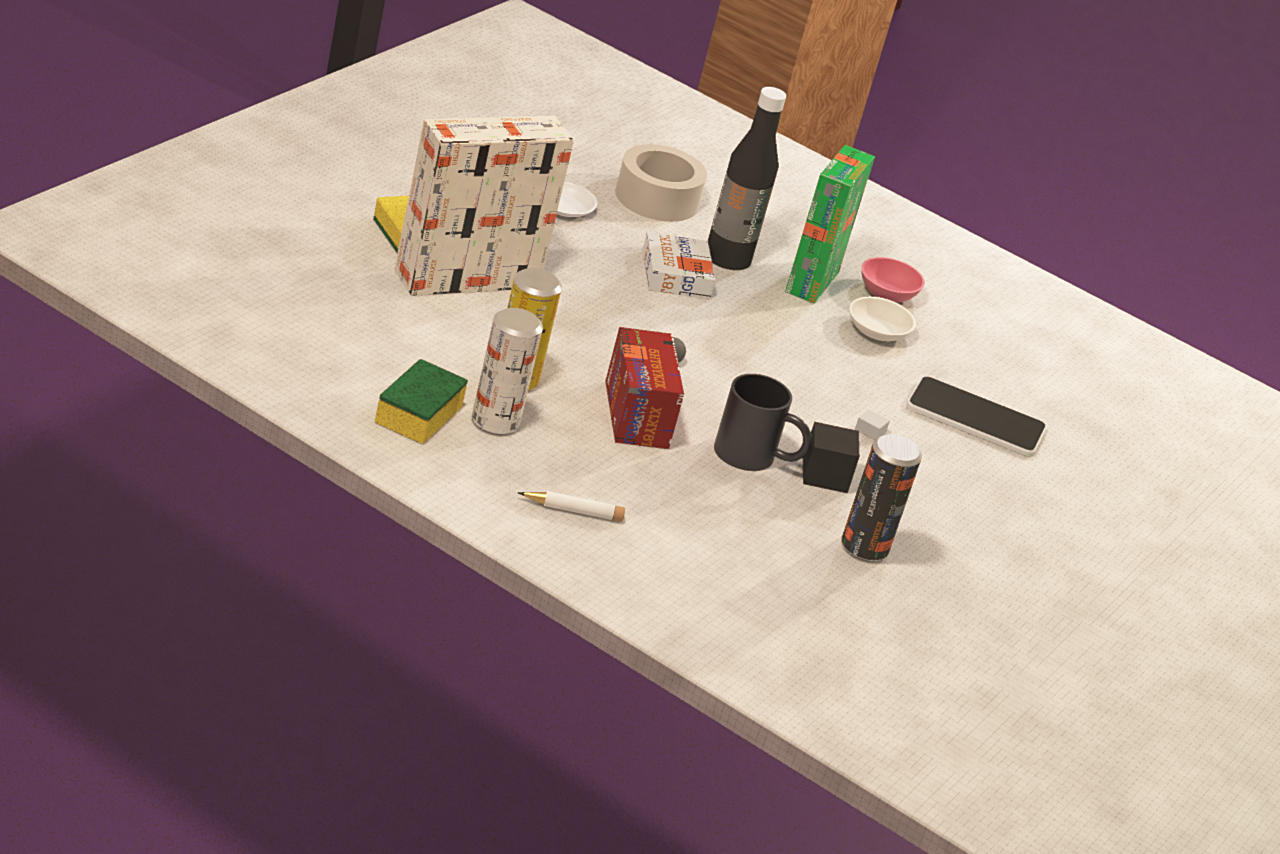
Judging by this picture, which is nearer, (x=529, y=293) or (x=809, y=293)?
(x=529, y=293)

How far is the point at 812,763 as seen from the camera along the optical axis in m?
2.48

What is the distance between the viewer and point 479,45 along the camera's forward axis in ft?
11.58

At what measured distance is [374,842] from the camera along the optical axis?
3.21 m

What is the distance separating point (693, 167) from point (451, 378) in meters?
0.62

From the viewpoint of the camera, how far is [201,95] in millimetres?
4646

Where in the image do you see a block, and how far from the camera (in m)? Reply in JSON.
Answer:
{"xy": [872, 424], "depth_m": 2.936}

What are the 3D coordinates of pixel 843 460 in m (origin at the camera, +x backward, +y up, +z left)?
(-2.820, -0.036, -0.221)

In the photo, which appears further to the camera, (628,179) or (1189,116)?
(1189,116)

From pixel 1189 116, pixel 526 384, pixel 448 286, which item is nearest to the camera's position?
pixel 526 384

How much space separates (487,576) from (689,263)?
639mm

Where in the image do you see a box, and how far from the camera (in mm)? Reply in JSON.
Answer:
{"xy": [644, 388], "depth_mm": 2787}

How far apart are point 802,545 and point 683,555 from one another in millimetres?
141

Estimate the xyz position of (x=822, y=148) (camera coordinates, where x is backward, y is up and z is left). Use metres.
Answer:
(-4.415, 0.473, -0.310)

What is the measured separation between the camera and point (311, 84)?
3.34 m

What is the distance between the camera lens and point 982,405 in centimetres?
304.0

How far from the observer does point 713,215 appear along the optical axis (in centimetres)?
328.7

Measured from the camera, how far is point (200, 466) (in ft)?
12.33

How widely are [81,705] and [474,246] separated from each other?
83.0cm
